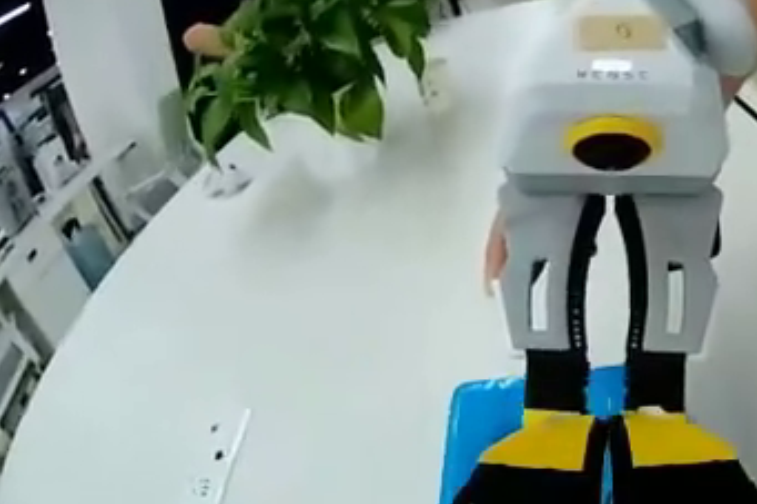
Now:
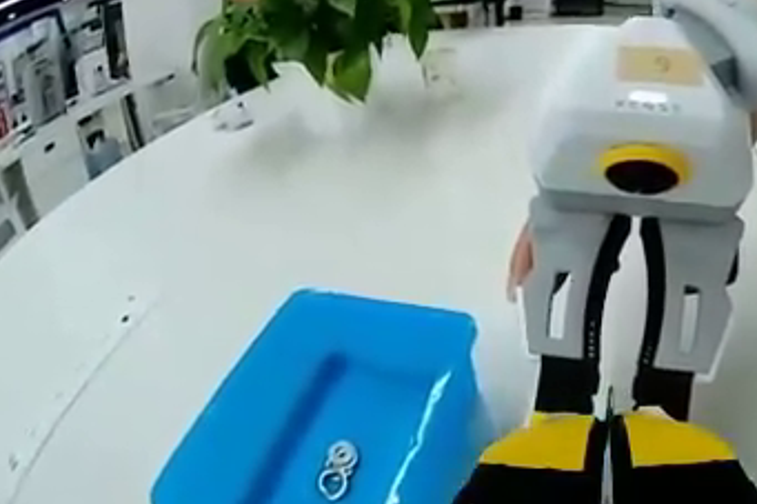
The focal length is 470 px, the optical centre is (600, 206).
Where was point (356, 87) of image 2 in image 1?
[369, 126]
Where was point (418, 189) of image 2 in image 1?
[481, 221]
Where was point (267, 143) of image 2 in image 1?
[274, 200]
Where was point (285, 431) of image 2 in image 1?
out of view
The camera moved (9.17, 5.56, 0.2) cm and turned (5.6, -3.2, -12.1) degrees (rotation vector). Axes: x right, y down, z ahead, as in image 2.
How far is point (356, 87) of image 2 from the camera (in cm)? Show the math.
In image 1: (369, 126)
Lens distortion: too large to triangulate
Depth ≈ 55.4 cm
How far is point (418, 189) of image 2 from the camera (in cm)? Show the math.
In image 1: (481, 221)
Lens distortion: too large to triangulate
Depth ≈ 46.9 cm
